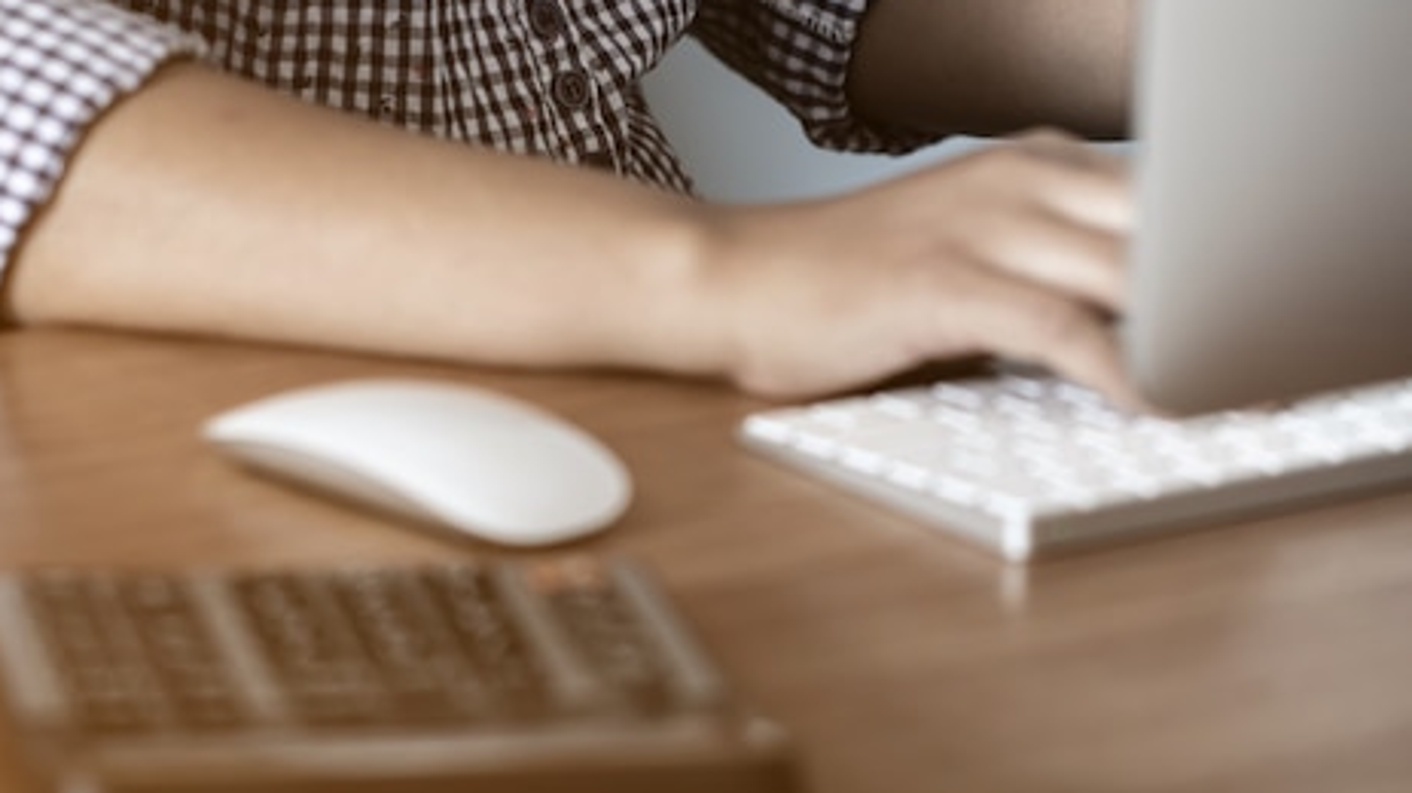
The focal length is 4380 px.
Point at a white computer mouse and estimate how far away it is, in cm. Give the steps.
Location: (434, 455)
Opposite edges: (211, 419), (629, 492)
Size in the image = sqrt((629 - 211)^2 + (492 - 419)^2) = 424 px
True size ≈ 10.4 cm
Depth = focal length * true size / size in the image = 4380 * 10.4 / 424 = 107.4 cm
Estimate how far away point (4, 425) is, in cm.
115.5
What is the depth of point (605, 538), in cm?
106.7
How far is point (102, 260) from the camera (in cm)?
122.0
